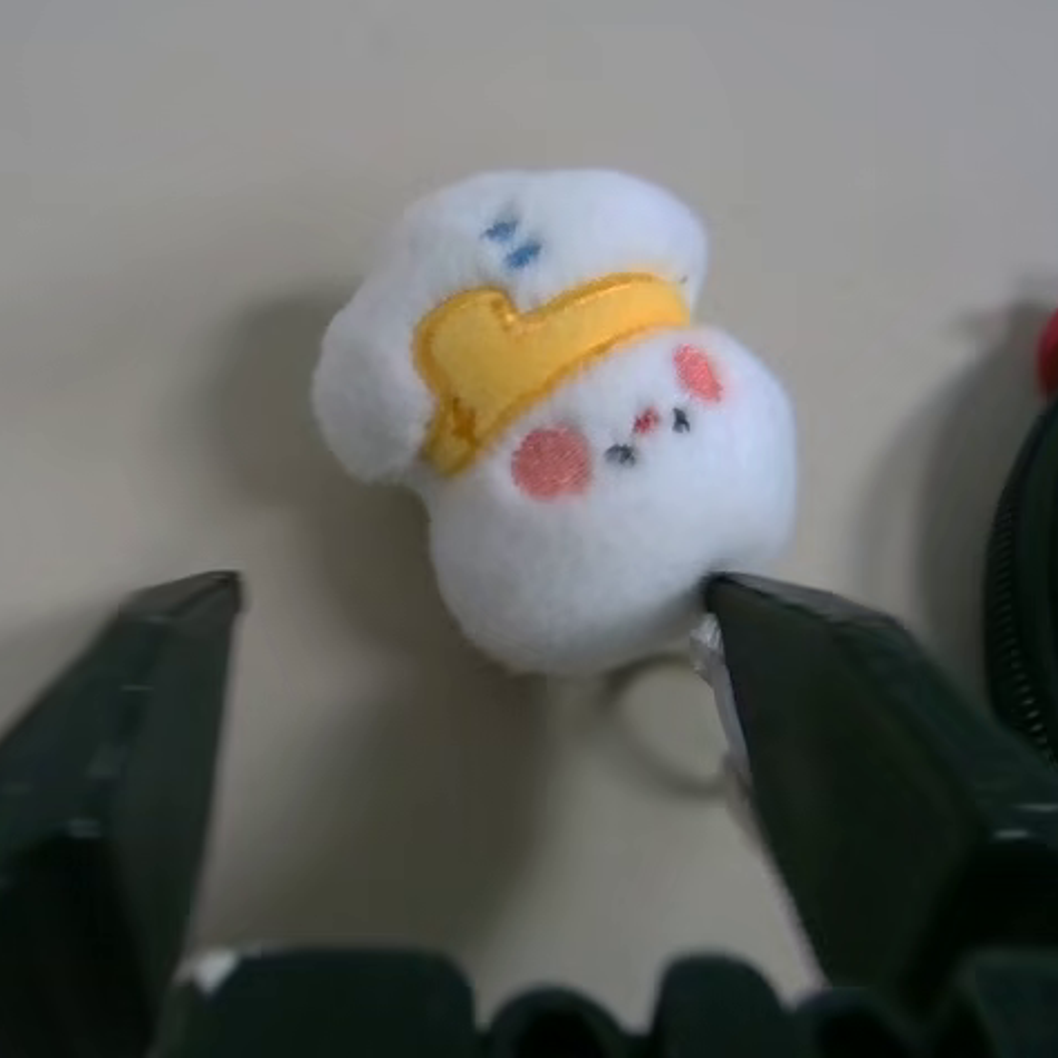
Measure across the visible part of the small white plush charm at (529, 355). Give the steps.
Physical size ≈ 6.0 cm
Edges: (419, 204), (698, 587)
Size in pixels = √((698 - 419)² + (587 - 204)²) = 474 px
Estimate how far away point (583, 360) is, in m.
0.101
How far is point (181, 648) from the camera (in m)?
0.082
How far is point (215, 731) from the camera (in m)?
0.094
